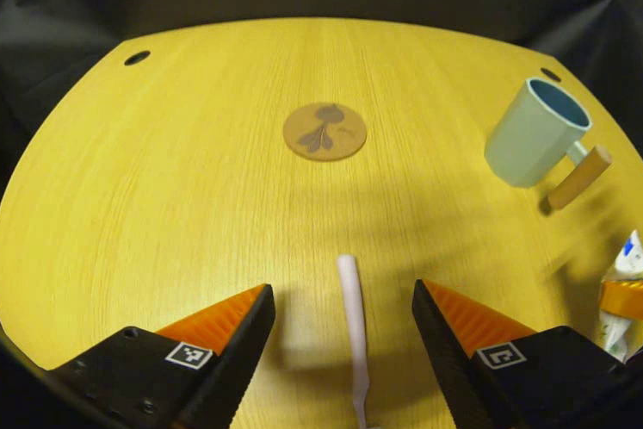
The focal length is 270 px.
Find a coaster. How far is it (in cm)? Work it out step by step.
Position in the image: (324, 125)
Opposite edges: (283, 131), (366, 131)
Apparent span = 366 - 283 = 83 px
Physical span ≈ 7.8 cm
Depth = focal length · physical span / apparent span = 270 · 7.8 / 83 = 25.4 cm
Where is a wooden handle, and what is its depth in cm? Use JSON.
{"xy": [562, 192], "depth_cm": 18.3}
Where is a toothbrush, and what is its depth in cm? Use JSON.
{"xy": [348, 274], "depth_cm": 16.5}
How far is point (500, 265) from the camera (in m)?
0.18
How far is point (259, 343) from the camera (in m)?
0.10
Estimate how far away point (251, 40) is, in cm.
39.5
